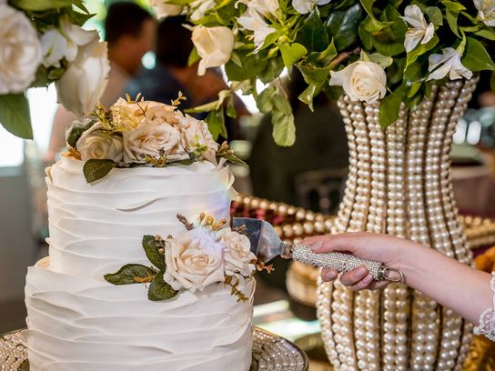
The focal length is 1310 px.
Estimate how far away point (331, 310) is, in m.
1.692
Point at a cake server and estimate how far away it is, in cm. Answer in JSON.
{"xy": [304, 252], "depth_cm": 146.5}
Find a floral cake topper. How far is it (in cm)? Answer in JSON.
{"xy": [142, 138], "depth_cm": 134.0}
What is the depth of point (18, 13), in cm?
113.1
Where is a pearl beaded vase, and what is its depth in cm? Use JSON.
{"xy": [415, 207], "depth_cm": 166.1}
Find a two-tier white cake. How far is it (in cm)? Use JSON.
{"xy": [124, 315], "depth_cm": 134.6}
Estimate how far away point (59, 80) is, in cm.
121.6
